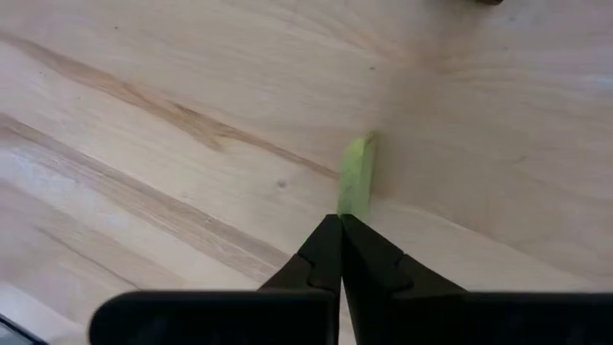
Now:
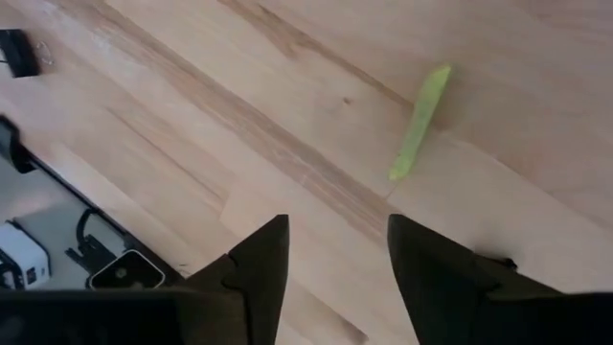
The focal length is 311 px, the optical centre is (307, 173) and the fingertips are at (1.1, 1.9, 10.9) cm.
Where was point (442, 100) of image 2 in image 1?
[376, 166]
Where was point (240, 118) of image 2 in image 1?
[178, 218]
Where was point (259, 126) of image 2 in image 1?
[198, 223]
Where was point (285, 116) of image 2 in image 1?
[223, 209]
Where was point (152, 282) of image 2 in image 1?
out of view
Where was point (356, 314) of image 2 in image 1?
out of view
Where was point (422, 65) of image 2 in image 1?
[350, 137]
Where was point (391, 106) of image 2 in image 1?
[324, 182]
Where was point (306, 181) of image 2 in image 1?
[260, 275]
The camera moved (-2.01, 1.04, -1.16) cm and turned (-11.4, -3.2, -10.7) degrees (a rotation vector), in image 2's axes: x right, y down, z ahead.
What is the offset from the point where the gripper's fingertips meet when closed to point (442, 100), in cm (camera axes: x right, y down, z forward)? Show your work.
Same point in image 1: (376, 166)
Lens distortion: small
Without the rotation = (376, 166) rotated by (11.4, 3.2, 10.7) degrees = (402, 118)
Shift in x = 402 - 442 = -40 px
Pixels from centre = 402 - 307 = 95 px
Depth = (focal length * move right - pixels from centre * move ahead) / shift = (311 * (-2.01) - 95 * (-1.16)) / (-40) = (-625.11 - (-110.2)) / (-40) = -514.91 / (-40) = 12.9 cm
Right of the camera = (x - centre x) * depth / focal length = (442 - 307) * 12.9 / 311 = 5.6 cm
Down from the camera = (y - centre y) * depth / focal length = (100 - 173) * 12.9 / 311 = -3.0 cm
Offset = (right, down, depth) - fingertips = (5.6, -3.0, 12.9) - (1.1, 1.9, 10.9) = (4.5, -4.9, 2.0) cm
Between the fingers? no
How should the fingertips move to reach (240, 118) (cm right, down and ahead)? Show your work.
Same point in image 1: (178, 218)
Lens distortion: small
Without the rotation = (178, 218) rotated by (11.4, 3.2, 10.7) degrees = (198, 133)
Shift in x = 198 - 240 = -42 px
Pixels from centre = 198 - 307 = -109 px
Depth = (focal length * move right - pixels from centre * move ahead) / shift = (311 * (-2.01) - (-109) * (-1.16)) / (-42) = (-625.11 - 126.44) / (-42) = -751.55 / (-42) = 17.9 cm
Right of the camera = (x - centre x) * depth / focal length = (240 - 307) * 17.9 / 311 = -3.9 cm
Down from the camera = (y - centre y) * depth / focal length = (118 - 173) * 17.9 / 311 = -3.2 cm
Offset = (right, down, depth) - fingertips = (-3.9, -3.2, 17.9) - (1.1, 1.9, 10.9) = (-5.0, -5.1, 7.0) cm
Between the fingers? no
